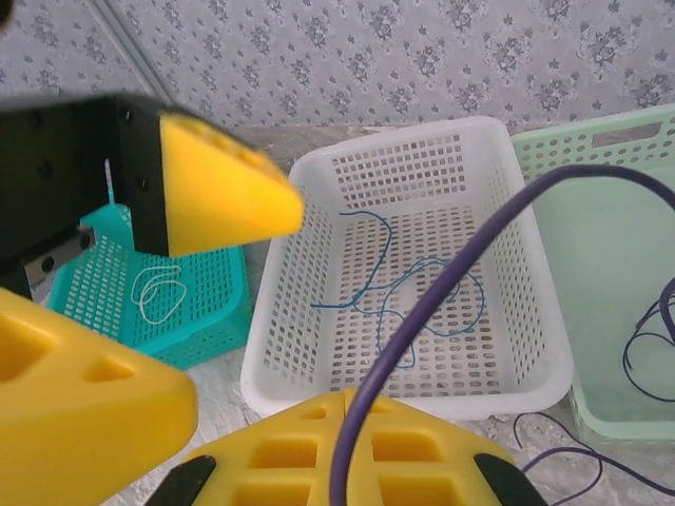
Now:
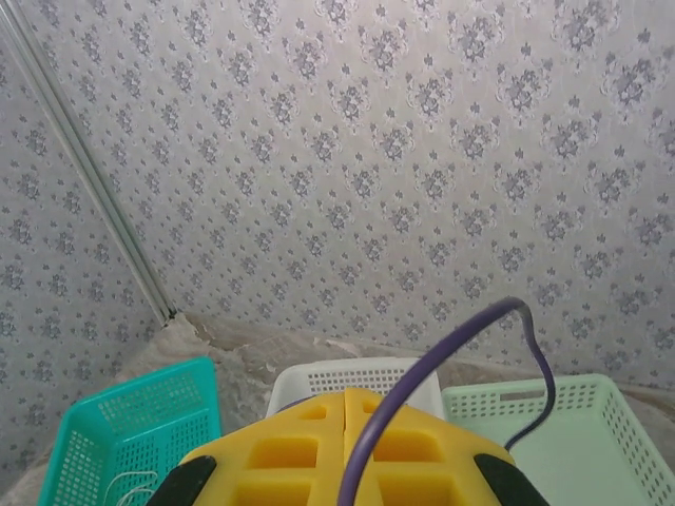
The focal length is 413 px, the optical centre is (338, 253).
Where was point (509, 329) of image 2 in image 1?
[609, 63]
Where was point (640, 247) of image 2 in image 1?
out of view
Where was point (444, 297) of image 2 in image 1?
[514, 28]
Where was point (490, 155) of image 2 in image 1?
out of view
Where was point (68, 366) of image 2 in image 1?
hidden
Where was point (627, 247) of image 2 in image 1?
out of view
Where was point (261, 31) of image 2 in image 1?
out of view
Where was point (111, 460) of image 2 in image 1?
[137, 259]
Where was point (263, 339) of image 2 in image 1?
[290, 137]
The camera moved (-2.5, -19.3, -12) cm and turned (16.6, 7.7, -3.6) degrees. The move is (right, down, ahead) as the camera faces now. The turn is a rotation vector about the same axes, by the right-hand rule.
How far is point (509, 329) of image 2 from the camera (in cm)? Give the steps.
Match in image 1: (609, 63)
Lens distortion: small
Corrected for the turn = (609, 63) rotated by (-16.6, -7.7, 3.6) degrees = (525, 215)
Parallax in y = 215 - 329 = -114 px
Pixels from centre = 215 - 253 = -38 px
Depth = (focal length × move down - pixels from centre × move ahead) / parallax = (413 × (-19.3) - (-38) × (-12)) / (-114) = (-7970.9 - 456) / (-114) = -8426.9 / (-114) = 73.9 cm
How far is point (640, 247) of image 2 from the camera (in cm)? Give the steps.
Match in image 1: out of view, so can't triangulate
Depth ≈ 56.5 cm
